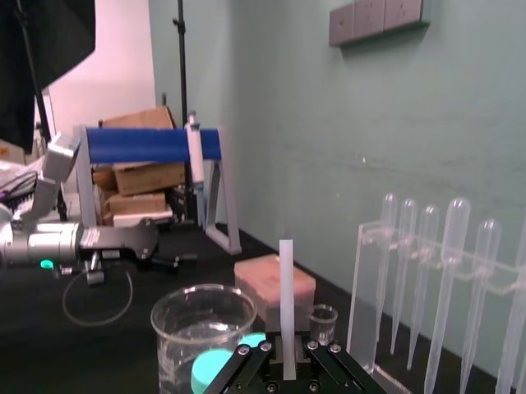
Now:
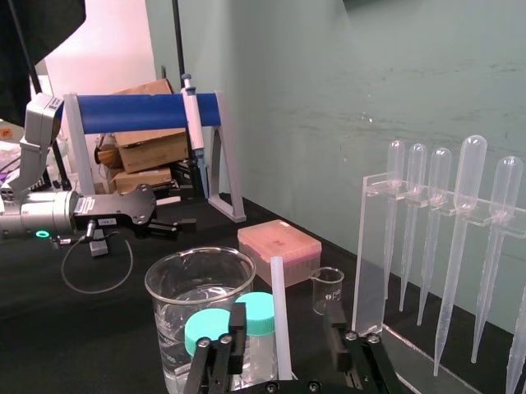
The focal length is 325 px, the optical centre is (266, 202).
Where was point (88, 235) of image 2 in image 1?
[92, 267]
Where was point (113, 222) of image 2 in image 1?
[117, 254]
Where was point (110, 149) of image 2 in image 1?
[106, 171]
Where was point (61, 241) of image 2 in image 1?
[62, 271]
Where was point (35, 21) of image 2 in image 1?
[46, 50]
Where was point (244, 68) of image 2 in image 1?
[244, 102]
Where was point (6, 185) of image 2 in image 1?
[18, 216]
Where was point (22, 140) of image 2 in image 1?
[40, 176]
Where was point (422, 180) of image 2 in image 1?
[413, 231]
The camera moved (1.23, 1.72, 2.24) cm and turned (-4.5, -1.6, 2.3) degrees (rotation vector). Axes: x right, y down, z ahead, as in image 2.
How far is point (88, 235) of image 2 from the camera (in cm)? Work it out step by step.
Same point in image 1: (92, 267)
Lens distortion: small
Without the rotation = (92, 267) rotated by (4.5, 1.6, -2.3) degrees = (108, 247)
Disparity in x = 108 − 88 = 20 px
Pixels from centre = 108 − 266 = -158 px
Depth = (focal length × move right − pixels from centre × move ahead) ÷ disparity = (325 × 1.23 − (-158) × 2.24) ÷ 20 = (399.75 − (-353.92)) ÷ 20 = 753.67 ÷ 20 = 37.7 cm
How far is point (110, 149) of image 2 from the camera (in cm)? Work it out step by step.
Same point in image 1: (106, 171)
Lens distortion: small
Without the rotation = (106, 171) rotated by (4.5, 1.6, -2.3) degrees = (114, 152)
Disparity in x = 114 − 110 = 4 px, too small to triangulate
Depth ≈ 216.5 cm
